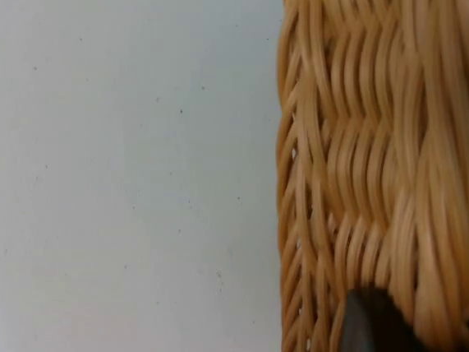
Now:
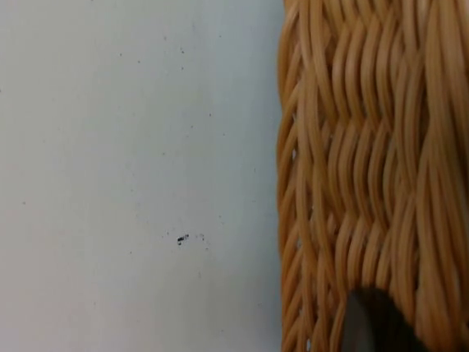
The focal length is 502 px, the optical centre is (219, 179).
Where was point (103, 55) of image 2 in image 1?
[150, 296]
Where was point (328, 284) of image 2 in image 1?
moved
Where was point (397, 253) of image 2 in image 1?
moved
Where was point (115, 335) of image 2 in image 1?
out of view
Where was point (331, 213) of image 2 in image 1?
moved
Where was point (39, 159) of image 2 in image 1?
out of view
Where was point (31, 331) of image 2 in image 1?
out of view
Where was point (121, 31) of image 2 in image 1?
[166, 268]
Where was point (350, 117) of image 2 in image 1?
moved
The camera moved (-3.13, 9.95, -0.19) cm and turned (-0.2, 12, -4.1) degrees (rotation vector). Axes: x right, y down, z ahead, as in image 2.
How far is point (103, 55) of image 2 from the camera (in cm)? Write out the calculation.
Same point in image 1: (150, 296)
Lens distortion: small
Corrected for the turn = (150, 296) rotated by (0.2, -12, 4.1) degrees = (29, 291)
Shift in y = 291 − 55 = 236 px
Pixels from centre = 291 − 179 = 112 px
Depth = (focal length × move down − pixels from centre × move ahead) ÷ shift = (502 × 9.95 − 112 × (-0.19)) ÷ 236 = (4994.9 − (-21.28)) ÷ 236 = 5016.18 ÷ 236 = 21.3 cm
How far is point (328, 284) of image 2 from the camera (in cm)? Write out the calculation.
Same point in image 1: it moved, so can't triangulate
Estimated depth ≈ 14.6 cm
